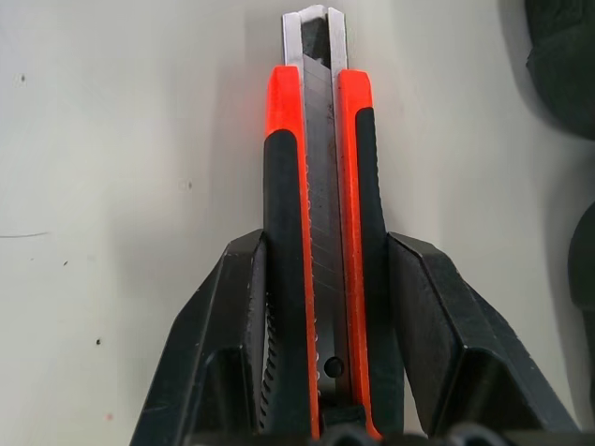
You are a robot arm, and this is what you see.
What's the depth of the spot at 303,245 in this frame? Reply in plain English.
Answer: Approximately 87 mm.
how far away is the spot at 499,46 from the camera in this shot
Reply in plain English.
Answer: 111 mm or so.
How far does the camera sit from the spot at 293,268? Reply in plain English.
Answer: About 85 mm.
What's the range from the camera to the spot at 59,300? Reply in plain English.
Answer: It's 95 mm away.
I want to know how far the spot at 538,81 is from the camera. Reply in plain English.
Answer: I'd estimate 108 mm.
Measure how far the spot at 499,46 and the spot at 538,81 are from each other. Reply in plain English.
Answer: Just about 16 mm.
